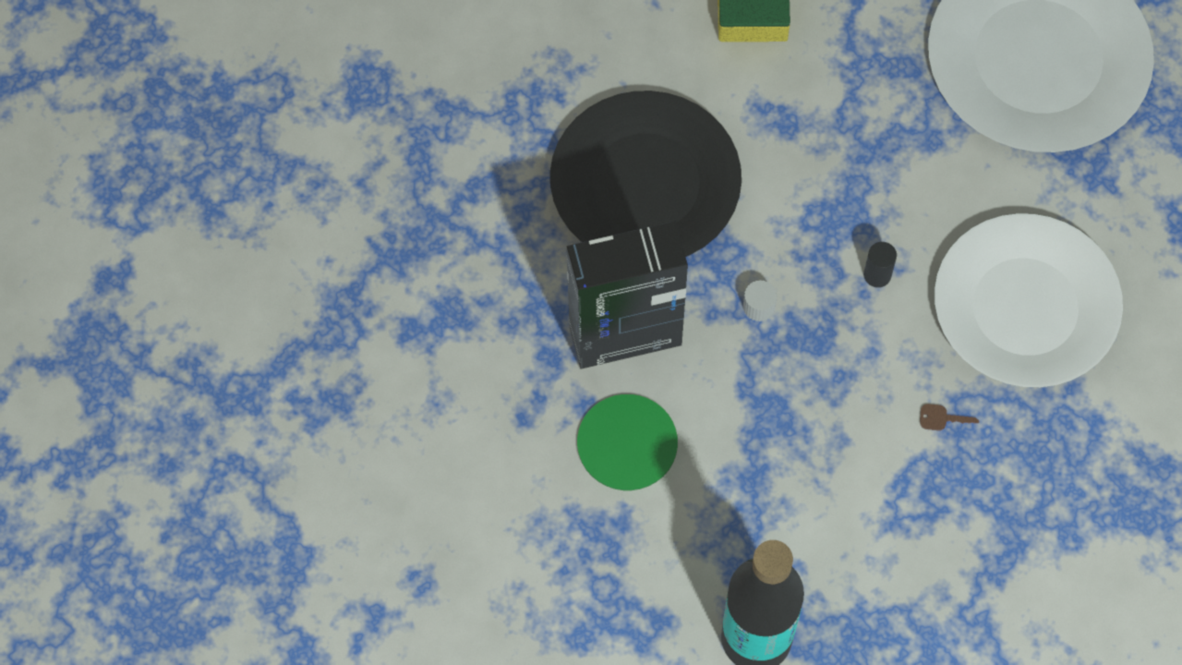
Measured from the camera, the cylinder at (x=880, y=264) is 2.21m away.
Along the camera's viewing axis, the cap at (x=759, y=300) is 2.22m out.
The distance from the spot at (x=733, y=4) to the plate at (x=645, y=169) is 0.17m.
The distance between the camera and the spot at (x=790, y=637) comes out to 2.06m.
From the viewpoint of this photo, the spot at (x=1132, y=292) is 2.25m away.
